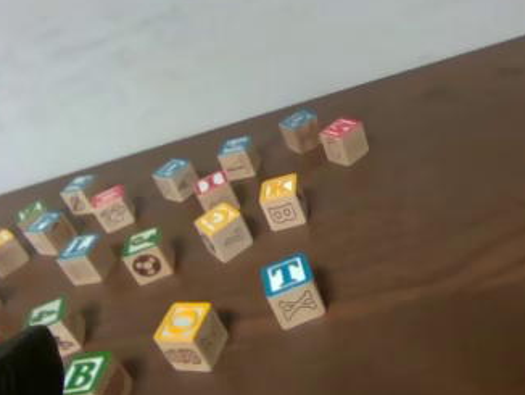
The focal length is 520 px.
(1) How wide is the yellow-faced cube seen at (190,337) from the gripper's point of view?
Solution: ~4.0 centimetres
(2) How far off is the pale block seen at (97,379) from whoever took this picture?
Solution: ~30.3 centimetres
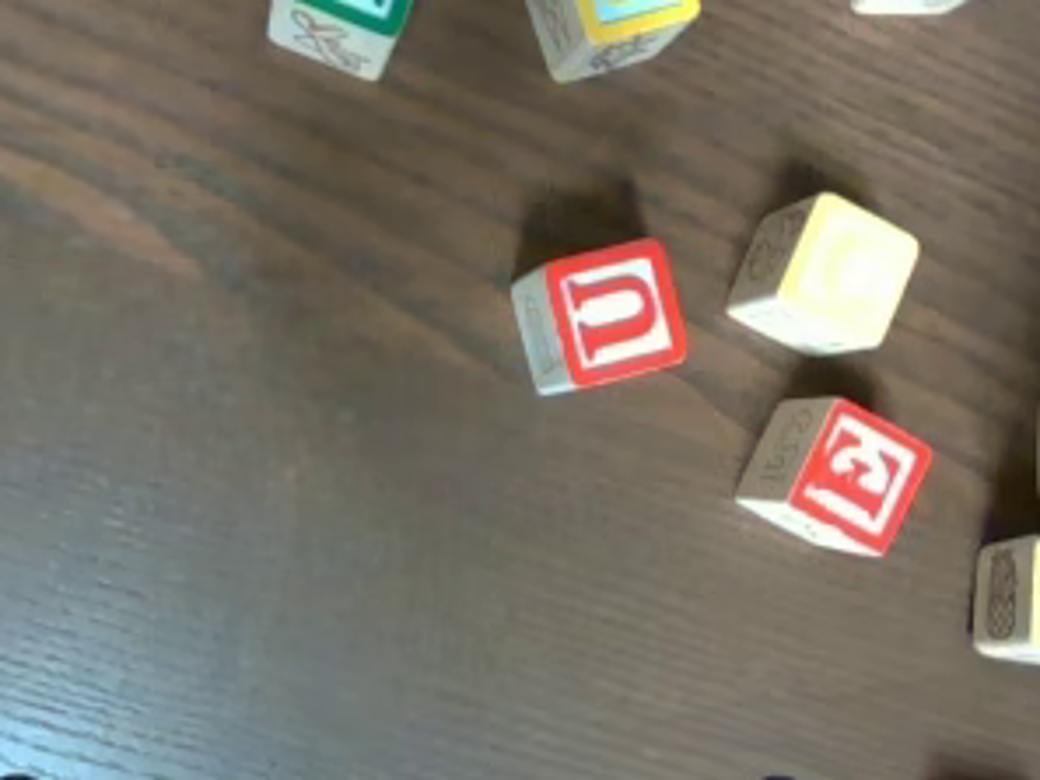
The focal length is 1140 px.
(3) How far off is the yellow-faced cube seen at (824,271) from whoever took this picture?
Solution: ~27.4 centimetres
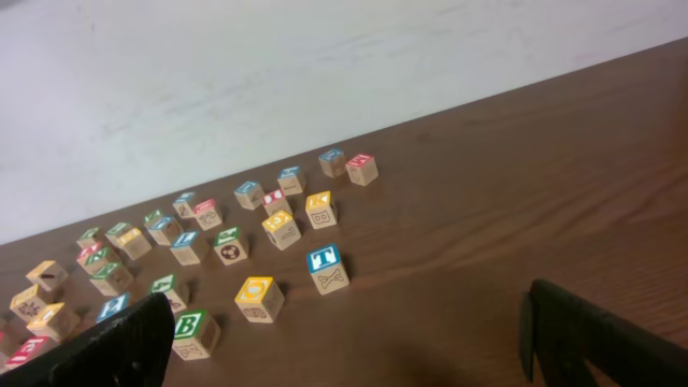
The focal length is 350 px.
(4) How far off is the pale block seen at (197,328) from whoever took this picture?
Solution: ~30.2 centimetres
